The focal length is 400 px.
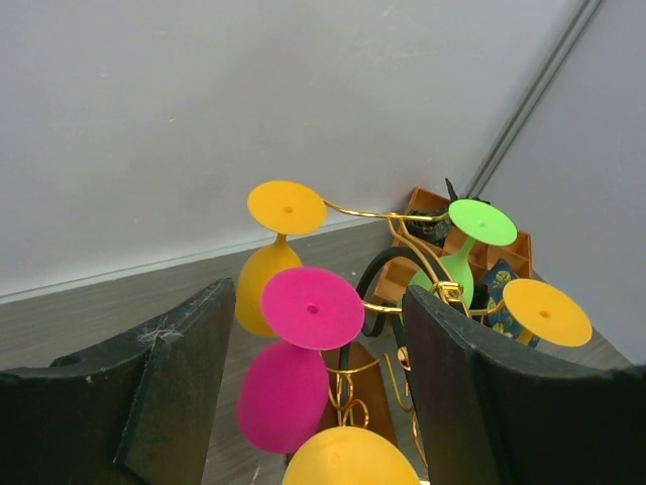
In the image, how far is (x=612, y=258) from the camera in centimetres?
74.4

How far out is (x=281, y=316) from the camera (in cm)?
27.1

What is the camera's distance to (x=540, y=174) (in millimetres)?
829

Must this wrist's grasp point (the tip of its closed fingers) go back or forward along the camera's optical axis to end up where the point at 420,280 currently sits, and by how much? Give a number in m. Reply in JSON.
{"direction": "forward", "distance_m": 0.326}

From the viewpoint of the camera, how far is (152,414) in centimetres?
7.8

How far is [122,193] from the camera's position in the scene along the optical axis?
0.515 meters

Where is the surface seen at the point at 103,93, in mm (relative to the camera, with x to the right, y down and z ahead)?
(-237, -162, 422)

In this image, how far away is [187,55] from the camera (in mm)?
438

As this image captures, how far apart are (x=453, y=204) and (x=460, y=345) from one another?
0.368m

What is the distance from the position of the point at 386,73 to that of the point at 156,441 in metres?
0.611

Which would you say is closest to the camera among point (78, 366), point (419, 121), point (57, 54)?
point (78, 366)

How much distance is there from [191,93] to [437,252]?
0.484 metres

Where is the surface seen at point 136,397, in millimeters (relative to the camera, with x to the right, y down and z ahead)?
(-34, 28, 72)

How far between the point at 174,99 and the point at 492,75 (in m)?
0.568

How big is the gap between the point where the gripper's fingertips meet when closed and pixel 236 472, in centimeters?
38.2

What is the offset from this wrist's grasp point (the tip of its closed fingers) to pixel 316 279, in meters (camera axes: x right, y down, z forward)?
(-0.003, 0.010, 0.154)

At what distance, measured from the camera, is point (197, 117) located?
0.496 m

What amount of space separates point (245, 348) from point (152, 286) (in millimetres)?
169

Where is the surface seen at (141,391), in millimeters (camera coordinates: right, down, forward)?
(-34, 28, 74)

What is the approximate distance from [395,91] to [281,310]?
1.579 ft

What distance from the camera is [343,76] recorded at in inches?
22.13

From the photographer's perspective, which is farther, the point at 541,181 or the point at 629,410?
the point at 541,181

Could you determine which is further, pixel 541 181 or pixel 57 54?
pixel 541 181

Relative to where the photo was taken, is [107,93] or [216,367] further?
[107,93]

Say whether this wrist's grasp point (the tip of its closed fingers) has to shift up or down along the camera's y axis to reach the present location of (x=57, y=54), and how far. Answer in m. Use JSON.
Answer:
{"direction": "up", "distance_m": 0.201}

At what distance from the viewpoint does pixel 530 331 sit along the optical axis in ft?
1.027

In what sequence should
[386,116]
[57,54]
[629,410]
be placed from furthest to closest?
[386,116] > [57,54] > [629,410]
